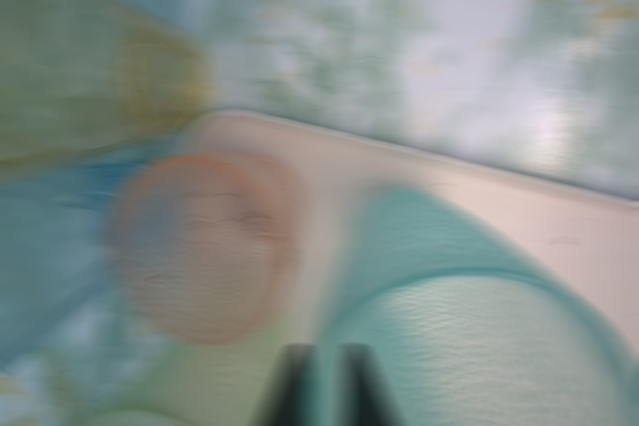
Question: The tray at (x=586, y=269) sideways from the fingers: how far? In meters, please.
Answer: Right by 0.149 meters

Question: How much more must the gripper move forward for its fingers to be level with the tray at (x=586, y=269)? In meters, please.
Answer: Around 0.074 meters

